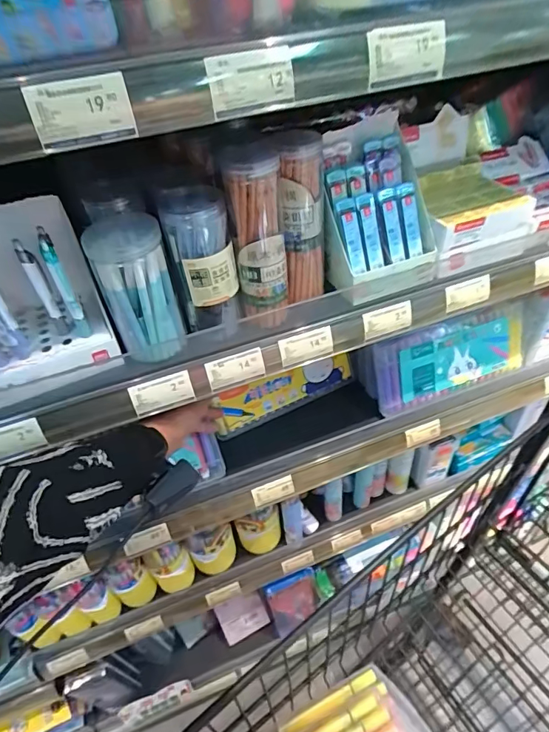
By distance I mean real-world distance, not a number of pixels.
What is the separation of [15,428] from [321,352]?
0.337 meters

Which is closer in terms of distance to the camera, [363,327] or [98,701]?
[363,327]

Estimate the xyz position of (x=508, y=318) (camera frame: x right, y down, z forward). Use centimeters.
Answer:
(38.4, -7.8, 73.1)

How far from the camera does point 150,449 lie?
19.34 inches

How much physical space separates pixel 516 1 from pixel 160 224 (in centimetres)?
36.7

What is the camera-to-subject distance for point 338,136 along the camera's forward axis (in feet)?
1.666

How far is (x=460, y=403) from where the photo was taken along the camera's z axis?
755 mm

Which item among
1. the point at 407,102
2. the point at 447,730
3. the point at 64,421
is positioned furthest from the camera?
the point at 447,730

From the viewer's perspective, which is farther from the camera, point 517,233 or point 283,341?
point 517,233

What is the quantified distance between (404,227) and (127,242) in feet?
1.043

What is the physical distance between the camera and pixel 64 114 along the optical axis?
31.2cm

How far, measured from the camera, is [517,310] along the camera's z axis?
28.55 inches

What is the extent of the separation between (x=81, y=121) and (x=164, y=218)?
0.111 metres

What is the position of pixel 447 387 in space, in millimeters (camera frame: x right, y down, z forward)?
(287, 36, 742)

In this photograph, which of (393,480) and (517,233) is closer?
(517,233)

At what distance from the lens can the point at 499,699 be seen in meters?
0.817

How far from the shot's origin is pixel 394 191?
522 millimetres

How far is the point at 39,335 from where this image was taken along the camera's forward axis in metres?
0.484

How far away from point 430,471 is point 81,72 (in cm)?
84.0

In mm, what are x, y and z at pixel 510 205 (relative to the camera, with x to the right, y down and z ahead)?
(289, -197, 547)

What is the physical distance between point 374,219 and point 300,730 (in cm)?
55.8

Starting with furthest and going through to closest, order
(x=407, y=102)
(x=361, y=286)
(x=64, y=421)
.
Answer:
(x=407, y=102), (x=361, y=286), (x=64, y=421)

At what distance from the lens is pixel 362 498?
905 millimetres
